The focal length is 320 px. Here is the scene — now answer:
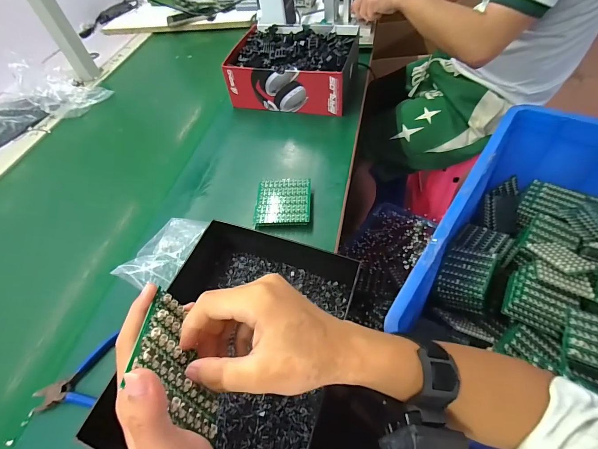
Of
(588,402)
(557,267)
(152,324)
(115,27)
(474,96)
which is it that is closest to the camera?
(152,324)

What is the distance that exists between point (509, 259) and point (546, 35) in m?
0.500

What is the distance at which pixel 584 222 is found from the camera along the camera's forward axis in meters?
0.586

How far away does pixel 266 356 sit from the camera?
0.678ft

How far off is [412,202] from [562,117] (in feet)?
2.092

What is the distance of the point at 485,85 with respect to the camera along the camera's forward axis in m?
0.825

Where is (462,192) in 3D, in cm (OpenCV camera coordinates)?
(27.4, -5.3, 53.4)

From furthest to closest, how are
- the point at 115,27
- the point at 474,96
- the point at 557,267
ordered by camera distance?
the point at 115,27 > the point at 474,96 > the point at 557,267

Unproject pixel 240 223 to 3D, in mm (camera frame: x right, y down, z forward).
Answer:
(-98, -1, 532)

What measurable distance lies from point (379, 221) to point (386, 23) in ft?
3.139

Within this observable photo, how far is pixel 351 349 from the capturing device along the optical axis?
220 millimetres

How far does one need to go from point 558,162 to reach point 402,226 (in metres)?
0.352

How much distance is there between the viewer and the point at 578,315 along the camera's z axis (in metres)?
0.456

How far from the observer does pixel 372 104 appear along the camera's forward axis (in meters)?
1.019

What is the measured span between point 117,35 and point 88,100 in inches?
19.58

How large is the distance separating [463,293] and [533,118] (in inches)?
16.13

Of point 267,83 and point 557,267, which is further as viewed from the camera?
point 267,83

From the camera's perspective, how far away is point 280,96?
0.640 metres

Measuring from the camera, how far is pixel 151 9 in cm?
115.7

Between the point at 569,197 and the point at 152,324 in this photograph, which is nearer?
the point at 152,324

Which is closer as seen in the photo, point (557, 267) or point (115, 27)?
point (557, 267)

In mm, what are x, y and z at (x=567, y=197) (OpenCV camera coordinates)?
(556, -56, 660)

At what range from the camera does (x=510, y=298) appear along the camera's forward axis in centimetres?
53.3
